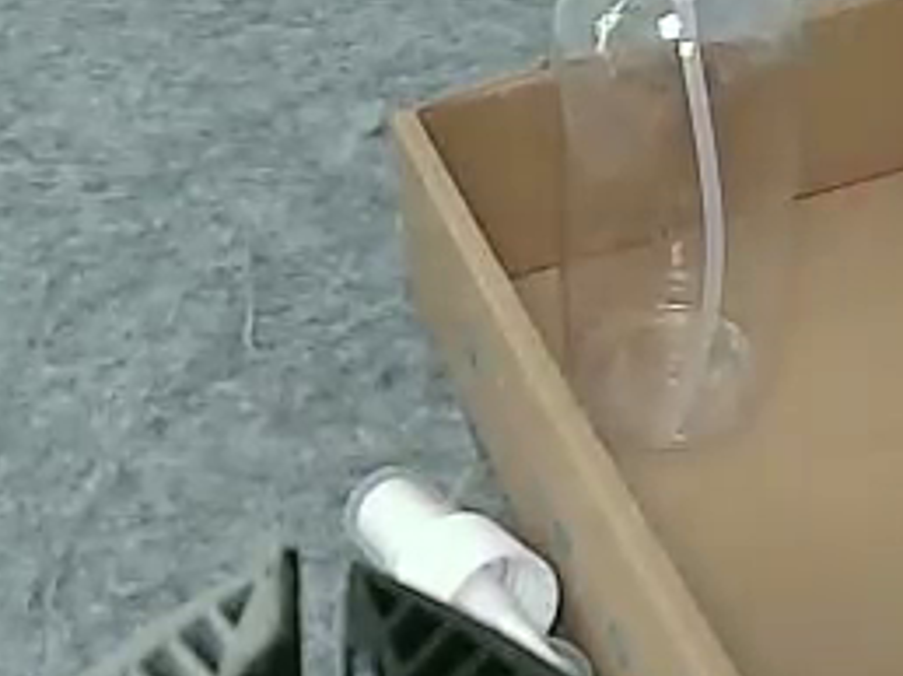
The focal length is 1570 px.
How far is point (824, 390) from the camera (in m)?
0.380
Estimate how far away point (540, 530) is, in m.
0.338
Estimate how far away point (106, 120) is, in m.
0.489
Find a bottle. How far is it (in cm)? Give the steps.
Position in the image: (673, 22)
Endpoints: (554, 28), (796, 28)
Apparent size = 796 − 554 = 242 px
True size ≈ 4.8 cm
Depth = focal length × true size ÷ apparent size = 1570 × 4.8 ÷ 242 = 31.1 cm
